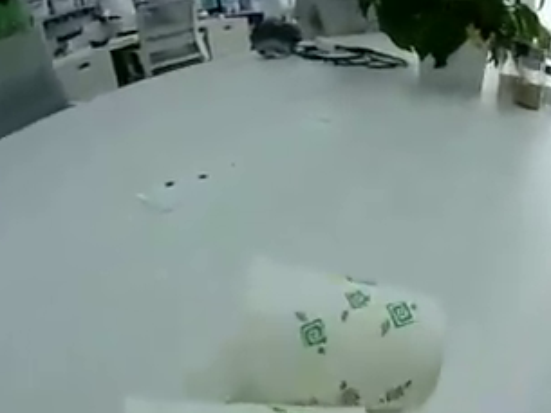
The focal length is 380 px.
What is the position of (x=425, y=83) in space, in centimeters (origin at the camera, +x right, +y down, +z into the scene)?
(29.2, -25.0, 68.6)

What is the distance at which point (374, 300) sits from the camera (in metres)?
0.146

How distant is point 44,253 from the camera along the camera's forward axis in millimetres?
293

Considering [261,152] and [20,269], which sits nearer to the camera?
[20,269]

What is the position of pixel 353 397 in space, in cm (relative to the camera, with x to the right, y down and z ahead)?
(3.1, 7.1, 13.0)

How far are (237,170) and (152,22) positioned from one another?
2.656 metres

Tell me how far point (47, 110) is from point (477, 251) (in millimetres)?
1293

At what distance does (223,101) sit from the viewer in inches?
23.97

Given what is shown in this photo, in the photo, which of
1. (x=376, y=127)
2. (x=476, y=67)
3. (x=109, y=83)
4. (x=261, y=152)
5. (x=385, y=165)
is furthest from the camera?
(x=109, y=83)

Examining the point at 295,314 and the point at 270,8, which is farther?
the point at 270,8

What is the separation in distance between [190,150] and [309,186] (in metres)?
0.168

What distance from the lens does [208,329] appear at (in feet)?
0.698

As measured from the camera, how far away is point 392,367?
0.435 ft

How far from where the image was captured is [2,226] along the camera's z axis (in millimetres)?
344

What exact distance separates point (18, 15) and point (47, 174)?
1863 mm

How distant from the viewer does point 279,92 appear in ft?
2.083

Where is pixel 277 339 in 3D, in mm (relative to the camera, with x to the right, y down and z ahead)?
(1, 47, 130)

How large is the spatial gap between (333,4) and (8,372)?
148.1 cm

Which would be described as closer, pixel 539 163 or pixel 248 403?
pixel 248 403

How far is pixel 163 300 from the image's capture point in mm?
235

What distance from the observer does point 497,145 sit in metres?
0.434

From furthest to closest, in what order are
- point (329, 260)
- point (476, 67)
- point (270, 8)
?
point (270, 8) > point (476, 67) > point (329, 260)

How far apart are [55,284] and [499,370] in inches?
12.26
